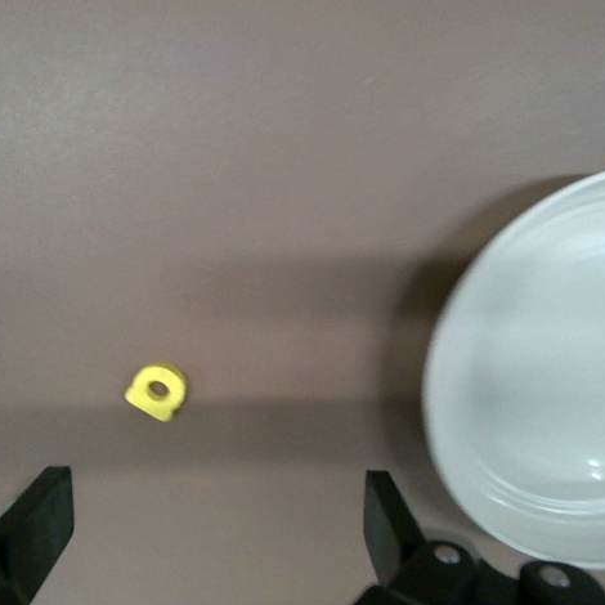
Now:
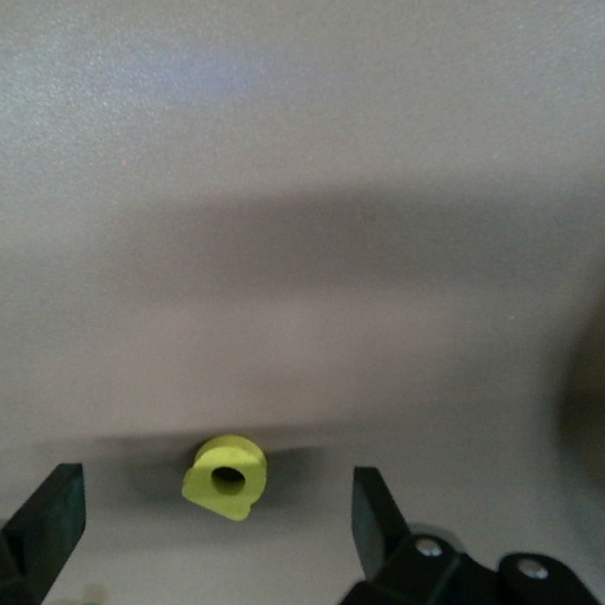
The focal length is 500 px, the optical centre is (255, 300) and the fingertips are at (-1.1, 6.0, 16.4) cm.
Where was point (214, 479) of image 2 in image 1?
[148, 388]
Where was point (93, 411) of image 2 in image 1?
[71, 335]
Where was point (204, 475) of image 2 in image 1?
[141, 385]
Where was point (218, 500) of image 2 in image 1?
[149, 403]
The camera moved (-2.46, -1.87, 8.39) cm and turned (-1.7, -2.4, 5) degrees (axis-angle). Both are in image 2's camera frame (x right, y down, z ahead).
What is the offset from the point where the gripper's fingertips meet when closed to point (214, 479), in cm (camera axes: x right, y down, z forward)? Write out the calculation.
Match in image 1: (148, 388)
Lens distortion: small
Without the rotation = (148, 388) rotated by (1.7, 2.4, -5) degrees = (177, 380)
Disparity in y = 380 - 479 = -99 px
Pixels from centre = 380 - 300 = 80 px
Depth = (focal length * move down - pixels from centre * move ahead) / disparity = (500 * (-1.87) - 80 * 8.39) / (-99) = (-935 - 671.2) / (-99) = -1606.2 / (-99) = 16.2 cm
Right of the camera = (x - centre x) * depth / focal length = (214 - 255) * 16.2 / 500 = -1.3 cm
Down from the camera = (y - centre y) * depth / focal length = (479 - 300) * 16.2 / 500 = 5.8 cm
Offset = (right, down, depth) - fingertips = (-1.3, 5.8, 16.2) - (-1.1, 6.0, 16.4) = (-0.2, -0.2, -0.2) cm
Between the fingers? yes
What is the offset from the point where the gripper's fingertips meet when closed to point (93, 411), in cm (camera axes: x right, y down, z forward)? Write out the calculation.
Match in image 1: (71, 335)
Lens distortion: small
Without the rotation = (71, 335) rotated by (1.7, 2.4, -5) degrees = (98, 334)
Disparity in y = 334 - 411 = -77 px
Pixels from centre = 334 - 300 = 34 px
Depth = (focal length * move down - pixels from centre * move ahead) / disparity = (500 * (-1.87) - 34 * 8.39) / (-77) = (-935 - 285.26) / (-77) = -1220.26 / (-77) = 15.8 cm
Right of the camera = (x - centre x) * depth / focal length = (93 - 255) * 15.8 / 500 = -5.1 cm
Down from the camera = (y - centre y) * depth / focal length = (411 - 300) * 15.8 / 500 = 3.5 cm
Offset = (right, down, depth) - fingertips = (-5.1, 3.5, 15.8) - (-1.1, 6.0, 16.4) = (-4.0, -2.5, -0.6) cm
Between the fingers? no
